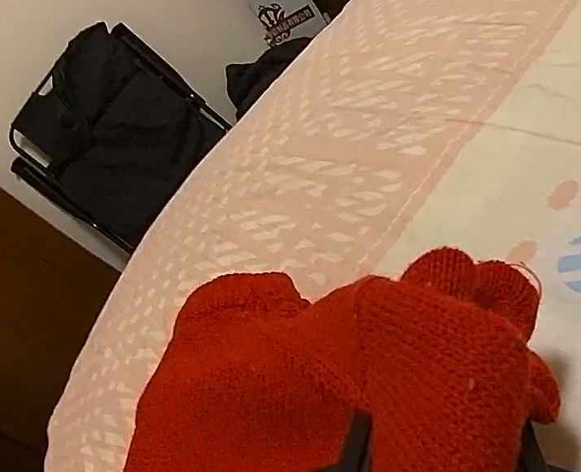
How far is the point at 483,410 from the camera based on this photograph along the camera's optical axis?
3.02 inches

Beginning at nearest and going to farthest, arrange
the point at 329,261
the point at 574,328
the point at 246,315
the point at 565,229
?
1. the point at 574,328
2. the point at 565,229
3. the point at 246,315
4. the point at 329,261

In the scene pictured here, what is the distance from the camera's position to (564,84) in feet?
0.669

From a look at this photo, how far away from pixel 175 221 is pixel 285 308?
0.862ft

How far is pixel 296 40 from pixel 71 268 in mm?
1162

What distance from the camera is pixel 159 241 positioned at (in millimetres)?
443

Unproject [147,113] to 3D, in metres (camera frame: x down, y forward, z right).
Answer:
(-0.427, 1.670, -0.516)

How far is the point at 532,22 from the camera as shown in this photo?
0.251 m

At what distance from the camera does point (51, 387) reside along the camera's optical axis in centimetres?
167.9

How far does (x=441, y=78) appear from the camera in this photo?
0.275 metres

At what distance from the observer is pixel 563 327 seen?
139 millimetres

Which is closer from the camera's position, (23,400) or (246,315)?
(246,315)

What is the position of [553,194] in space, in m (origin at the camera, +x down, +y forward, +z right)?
(-0.018, 0.173, 0.099)

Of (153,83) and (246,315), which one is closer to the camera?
(246,315)

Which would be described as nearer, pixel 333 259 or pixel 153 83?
pixel 333 259

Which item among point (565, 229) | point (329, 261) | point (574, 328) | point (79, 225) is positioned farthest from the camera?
point (79, 225)

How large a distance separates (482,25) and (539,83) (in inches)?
3.52

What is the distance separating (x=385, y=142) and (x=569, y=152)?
11.1 cm

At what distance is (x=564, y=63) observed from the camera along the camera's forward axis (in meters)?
0.213

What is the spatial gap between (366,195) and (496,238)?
85mm

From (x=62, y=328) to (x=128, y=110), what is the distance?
781mm

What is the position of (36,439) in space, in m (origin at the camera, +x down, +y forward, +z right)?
(0.715, 1.662, -1.048)

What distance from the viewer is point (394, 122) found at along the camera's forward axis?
27.7 centimetres
